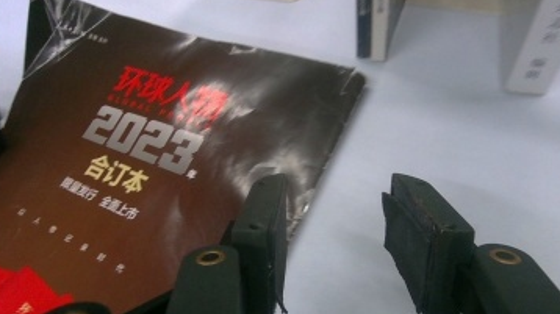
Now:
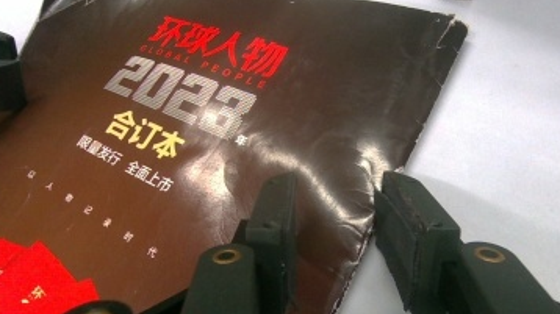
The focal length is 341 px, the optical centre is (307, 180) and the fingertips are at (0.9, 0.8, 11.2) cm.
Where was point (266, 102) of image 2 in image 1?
[211, 142]
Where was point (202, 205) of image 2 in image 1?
[161, 228]
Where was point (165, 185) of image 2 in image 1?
[131, 214]
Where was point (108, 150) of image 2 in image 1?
[86, 188]
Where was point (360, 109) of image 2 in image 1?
[283, 144]
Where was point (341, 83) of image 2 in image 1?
[268, 125]
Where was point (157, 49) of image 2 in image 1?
[122, 98]
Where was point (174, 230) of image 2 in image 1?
[138, 250]
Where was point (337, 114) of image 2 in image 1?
[265, 149]
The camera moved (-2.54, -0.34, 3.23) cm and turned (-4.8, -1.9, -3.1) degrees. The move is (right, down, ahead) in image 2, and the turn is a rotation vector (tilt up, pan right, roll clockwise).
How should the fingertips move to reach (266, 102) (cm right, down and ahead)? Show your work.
In image 1: (211, 142)
Lens distortion: small
Corrected for the turn = (211, 142) rotated by (4.8, 1.9, 3.1) degrees = (225, 108)
Shift in x = 225 − 266 = -41 px
Pixels from centre = 225 − 307 = -82 px
Depth = (focal length × move right − pixels from centre × move ahead) ÷ shift = (341 × (-2.54) − (-82) × 3.23) ÷ (-41) = (-866.14 − (-264.86)) ÷ (-41) = -601.28 ÷ (-41) = 14.7 cm
Right of the camera = (x − centre x) × depth ÷ focal length = (266 − 307) × 14.7 ÷ 341 = -1.8 cm
Down from the camera = (y − centre y) × depth ÷ focal length = (102 − 180) × 14.7 ÷ 341 = -3.4 cm
Offset = (right, down, depth) − fingertips = (-1.8, -3.4, 14.7) − (0.9, 0.8, 11.2) = (-2.7, -4.2, 3.5) cm
Is that point where the fingertips would close? no
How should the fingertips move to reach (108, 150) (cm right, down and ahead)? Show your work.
In image 1: (86, 188)
Lens distortion: small
Corrected for the turn = (86, 188) rotated by (4.8, 1.9, 3.1) degrees = (102, 148)
Shift in x = 102 − 108 = -6 px, too small to triangulate
Depth by eye ≈ 15.1 cm
Right of the camera = (x − centre x) × depth ÷ focal length = (108 − 307) × 15.1 ÷ 341 = -8.8 cm
Down from the camera = (y − centre y) × depth ÷ focal length = (150 − 180) × 15.1 ÷ 341 = -1.3 cm
Offset = (right, down, depth) − fingertips = (-8.8, -1.3, 15.1) − (0.9, 0.8, 11.2) = (-9.7, -2.1, 3.9) cm
Is that point where the fingertips would close? no
